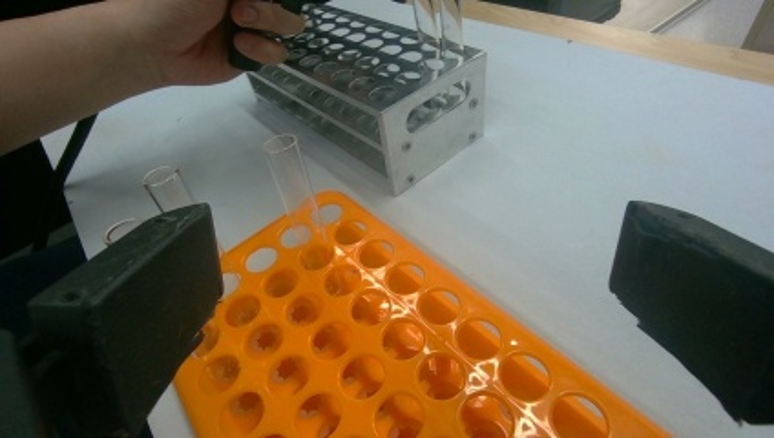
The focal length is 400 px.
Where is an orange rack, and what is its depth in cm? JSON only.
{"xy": [356, 347], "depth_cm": 16.8}
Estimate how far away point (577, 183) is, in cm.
28.3
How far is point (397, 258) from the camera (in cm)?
19.8
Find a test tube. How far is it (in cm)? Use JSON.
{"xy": [280, 146], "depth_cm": 16.8}
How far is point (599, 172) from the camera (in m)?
0.287
